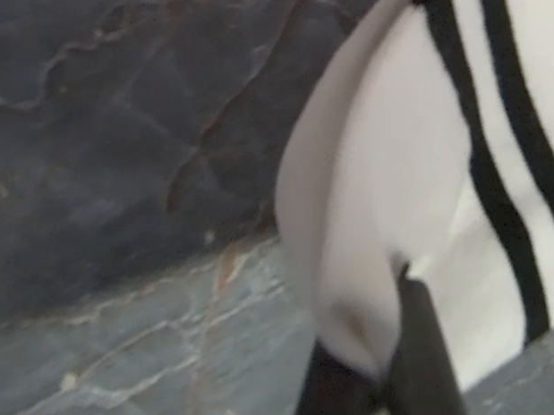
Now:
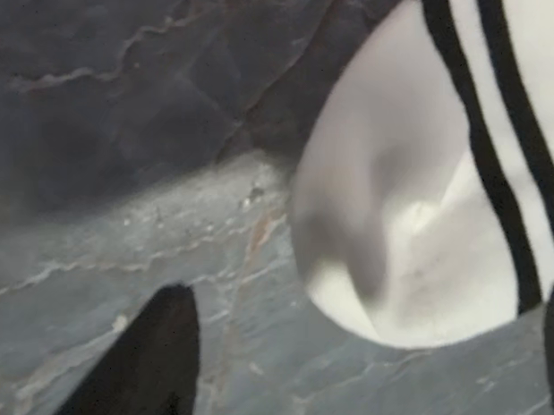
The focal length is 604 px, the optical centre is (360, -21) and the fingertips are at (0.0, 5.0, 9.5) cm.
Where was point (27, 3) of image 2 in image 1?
out of view
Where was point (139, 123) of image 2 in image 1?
[71, 157]
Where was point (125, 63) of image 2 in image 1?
[48, 88]
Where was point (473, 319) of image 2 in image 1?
[476, 367]
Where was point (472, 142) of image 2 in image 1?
[473, 165]
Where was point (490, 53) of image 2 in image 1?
[492, 57]
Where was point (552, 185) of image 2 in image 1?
out of view
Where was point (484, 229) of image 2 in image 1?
[490, 266]
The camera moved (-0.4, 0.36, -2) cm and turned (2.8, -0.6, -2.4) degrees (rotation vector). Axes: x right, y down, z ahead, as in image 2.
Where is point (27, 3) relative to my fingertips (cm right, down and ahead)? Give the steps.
Match in image 1: out of view, so can't triangulate
Depth by eye ≈ 10.6 cm
Right of the camera = (x − centre x) × depth ÷ focal length = (27 − 360) × 10.6 ÷ 604 = -5.8 cm
Down from the camera = (y − centre y) × depth ÷ focal length = (3 − (-21)) × 10.6 ÷ 604 = 0.4 cm
From the fingertips = (right, down, depth) − fingertips = (-5.8, 0.4, 10.6) − (0.0, 5.0, 9.5) = (-5.8, -4.6, 1.1) cm
Would the fingertips close on that exact spot? no
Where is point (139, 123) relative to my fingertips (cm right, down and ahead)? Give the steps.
Match in image 1: (71, 157)
Lens distortion: small
With the camera's turn undone = (71, 157) rotated by (-2.8, 0.6, 2.4) degrees = (67, 176)
Shift in x = 67 − 139 = -72 px
Pixels from centre = 67 − 360 = -293 px
Depth = (focal length × move right − pixels from centre × move ahead) ÷ shift = (604 × (-0.4) − (-293) × (-2)) ÷ (-72) = (-241.6 − 586) ÷ (-72) = -827.6 ÷ (-72) = 11.5 cm
Right of the camera = (x − centre x) × depth ÷ focal length = (139 − 360) × 11.5 ÷ 604 = -4.2 cm
Down from the camera = (y − centre y) × depth ÷ focal length = (123 − (-21)) × 11.5 ÷ 604 = 2.7 cm
From the fingertips = (right, down, depth) − fingertips = (-4.2, 2.7, 11.5) − (0.0, 5.0, 9.5) = (-4.2, -2.3, 2.0) cm
Would the fingertips close on that exact spot? no
